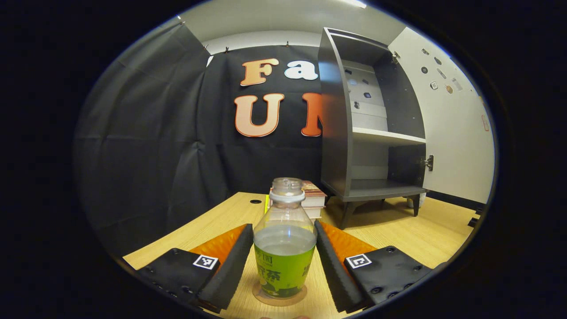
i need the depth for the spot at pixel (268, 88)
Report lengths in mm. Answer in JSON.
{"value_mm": 782}

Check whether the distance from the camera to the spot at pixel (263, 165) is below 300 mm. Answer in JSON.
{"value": false}

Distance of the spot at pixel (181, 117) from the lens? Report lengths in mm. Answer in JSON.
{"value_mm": 660}

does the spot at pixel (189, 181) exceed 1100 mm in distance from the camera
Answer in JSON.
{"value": false}

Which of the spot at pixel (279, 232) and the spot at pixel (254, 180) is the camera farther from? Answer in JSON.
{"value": "spot at pixel (254, 180)"}

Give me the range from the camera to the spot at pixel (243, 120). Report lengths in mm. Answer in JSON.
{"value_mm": 809}

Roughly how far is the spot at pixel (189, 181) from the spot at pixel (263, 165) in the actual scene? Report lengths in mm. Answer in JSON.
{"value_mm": 479}

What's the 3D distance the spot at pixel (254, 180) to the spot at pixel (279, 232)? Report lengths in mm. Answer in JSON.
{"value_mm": 775}

